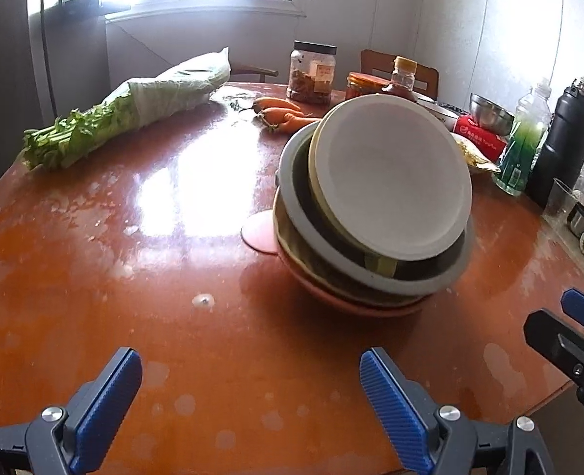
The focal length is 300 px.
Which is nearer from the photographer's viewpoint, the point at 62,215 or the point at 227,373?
the point at 227,373

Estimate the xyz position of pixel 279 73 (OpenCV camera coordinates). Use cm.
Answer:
(-3.9, -80.0, 131.5)

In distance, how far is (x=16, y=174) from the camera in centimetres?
28.2

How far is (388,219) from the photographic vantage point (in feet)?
0.567

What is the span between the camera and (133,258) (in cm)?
20.3

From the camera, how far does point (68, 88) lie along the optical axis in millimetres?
726

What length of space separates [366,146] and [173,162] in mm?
238

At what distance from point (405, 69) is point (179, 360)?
0.483 meters

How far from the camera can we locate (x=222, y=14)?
1.079 metres

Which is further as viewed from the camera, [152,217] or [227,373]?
[152,217]

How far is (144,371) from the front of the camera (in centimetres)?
14.1

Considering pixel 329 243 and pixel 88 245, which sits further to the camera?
pixel 88 245

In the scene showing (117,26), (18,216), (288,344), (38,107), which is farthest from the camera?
(117,26)

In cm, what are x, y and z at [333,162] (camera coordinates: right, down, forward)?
(2.5, -4.4, 17.1)

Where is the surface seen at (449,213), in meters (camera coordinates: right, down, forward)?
(0.103, -0.018, 0.178)

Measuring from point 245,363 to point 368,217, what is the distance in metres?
0.109

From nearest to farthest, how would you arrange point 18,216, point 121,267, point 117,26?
point 121,267
point 18,216
point 117,26

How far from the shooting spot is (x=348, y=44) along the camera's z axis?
1286 millimetres

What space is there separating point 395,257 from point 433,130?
0.313ft

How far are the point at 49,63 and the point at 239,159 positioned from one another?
2.708 feet

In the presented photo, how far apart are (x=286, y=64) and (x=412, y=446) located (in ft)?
5.010

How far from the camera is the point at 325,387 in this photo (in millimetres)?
154

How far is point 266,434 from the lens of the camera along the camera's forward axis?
128 millimetres
